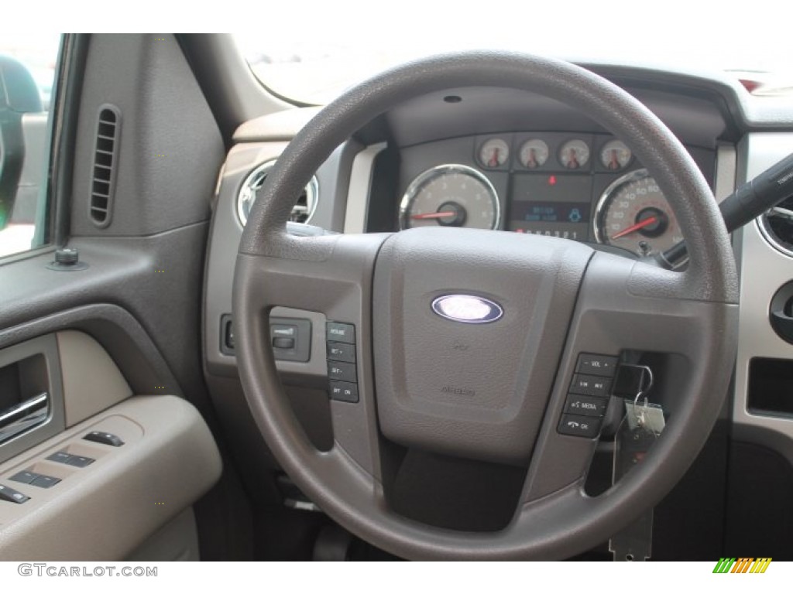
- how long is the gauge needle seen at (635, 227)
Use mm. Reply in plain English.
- Tip to tip, the gauge needle seen at (635, 227) measures about 51 mm.
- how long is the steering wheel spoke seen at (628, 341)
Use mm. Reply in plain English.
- Tip to tip, the steering wheel spoke seen at (628, 341) measures about 221 mm.
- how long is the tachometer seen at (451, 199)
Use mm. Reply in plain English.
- Tip to tip, the tachometer seen at (451, 199) measures about 103 mm.
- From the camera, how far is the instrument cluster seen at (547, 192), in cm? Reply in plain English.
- The instrument cluster seen at (547, 192) is at a depth of 126.4 cm.
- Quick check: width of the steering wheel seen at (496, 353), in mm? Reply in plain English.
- The span of the steering wheel seen at (496, 353) from edge to edge is 409 mm.
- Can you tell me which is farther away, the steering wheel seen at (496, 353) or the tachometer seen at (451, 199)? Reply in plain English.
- Of the steering wheel seen at (496, 353) and the tachometer seen at (451, 199), the more distant from the viewpoint is the tachometer.
